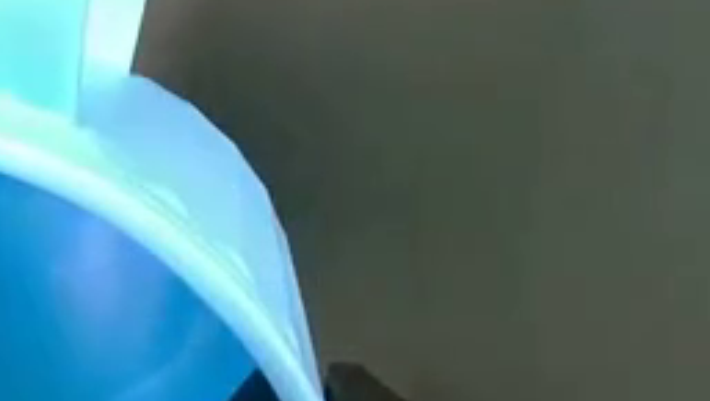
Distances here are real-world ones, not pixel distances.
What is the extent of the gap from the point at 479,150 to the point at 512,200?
14 mm

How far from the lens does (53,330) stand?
0.136m

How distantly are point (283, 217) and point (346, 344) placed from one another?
0.111ft

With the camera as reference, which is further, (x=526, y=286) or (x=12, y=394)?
(x=526, y=286)

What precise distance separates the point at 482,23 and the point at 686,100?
50 mm

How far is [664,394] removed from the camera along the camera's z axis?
0.222 m

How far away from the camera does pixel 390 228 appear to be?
0.211 m

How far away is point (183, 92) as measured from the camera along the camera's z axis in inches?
7.98

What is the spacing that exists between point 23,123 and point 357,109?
137 millimetres

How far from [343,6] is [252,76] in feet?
0.084

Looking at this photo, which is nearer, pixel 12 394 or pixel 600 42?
pixel 12 394

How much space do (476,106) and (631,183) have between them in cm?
4.0

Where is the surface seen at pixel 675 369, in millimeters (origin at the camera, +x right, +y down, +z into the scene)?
(75, 40, 221)

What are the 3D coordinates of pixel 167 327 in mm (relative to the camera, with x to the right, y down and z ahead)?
(-30, 20, 139)

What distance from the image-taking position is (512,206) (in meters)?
0.214

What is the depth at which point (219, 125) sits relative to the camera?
204mm

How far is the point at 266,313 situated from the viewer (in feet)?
0.240

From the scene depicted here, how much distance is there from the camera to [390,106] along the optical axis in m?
0.208

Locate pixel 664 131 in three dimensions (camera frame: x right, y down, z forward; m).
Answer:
(0.069, -0.015, 0.215)

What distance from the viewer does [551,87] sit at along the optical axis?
0.212 metres

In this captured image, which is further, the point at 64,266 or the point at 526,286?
the point at 526,286
